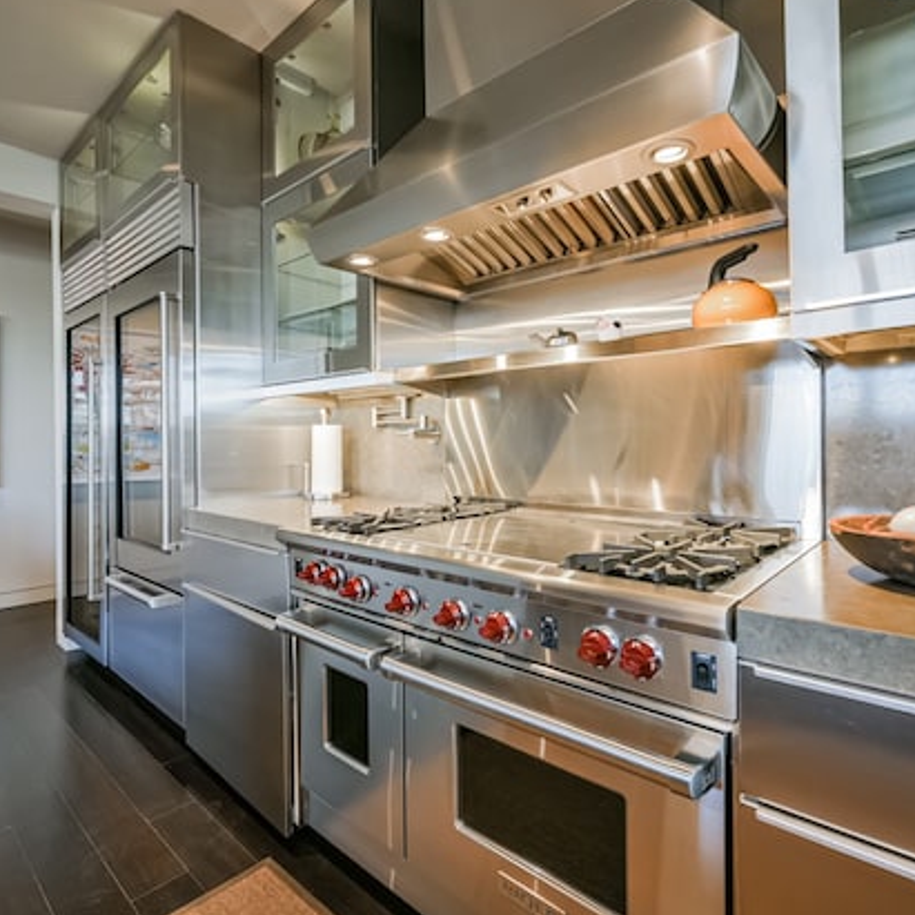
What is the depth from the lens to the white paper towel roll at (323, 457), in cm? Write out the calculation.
Edges: (326, 422), (326, 500)
True size across the view ≈ 32.5 cm
Apparent size = 500 - 422 = 78 px
Focal length ≈ 570 px
Distance from the camera = focal length * true size / apparent size = 570 * 32.5 / 78 = 237.5 cm
